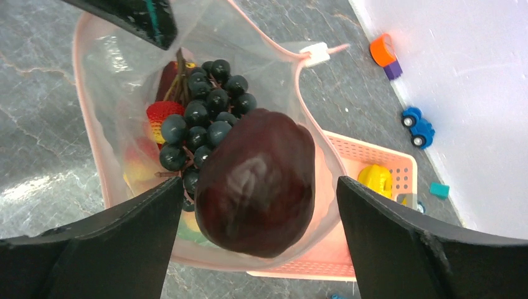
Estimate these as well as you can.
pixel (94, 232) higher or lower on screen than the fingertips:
lower
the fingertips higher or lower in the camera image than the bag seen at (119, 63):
lower
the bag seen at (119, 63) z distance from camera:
14.2 centimetres
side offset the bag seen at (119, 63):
7.4 centimetres left
